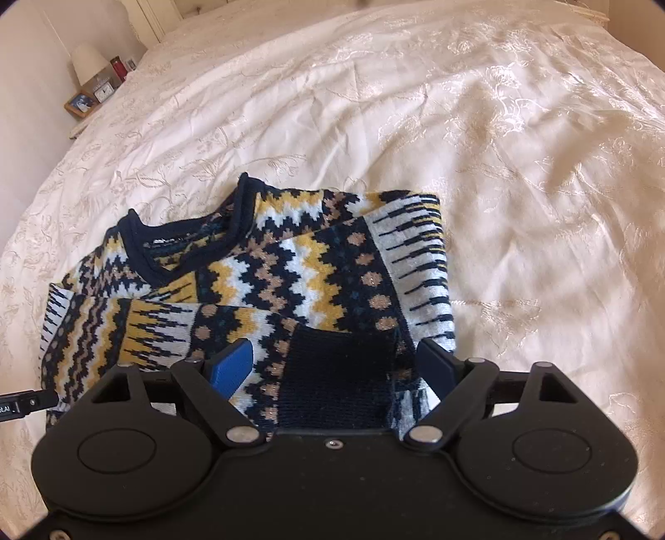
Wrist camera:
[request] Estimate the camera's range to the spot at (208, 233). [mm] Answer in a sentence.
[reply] The estimated depth of the spot at (208, 233) from the camera is 265 mm.
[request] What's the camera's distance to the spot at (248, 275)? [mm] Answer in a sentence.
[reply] The z-distance from the camera to the spot at (248, 275) is 224 mm.
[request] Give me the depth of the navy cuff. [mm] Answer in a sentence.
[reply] The navy cuff lies at roughly 168 mm from the camera.
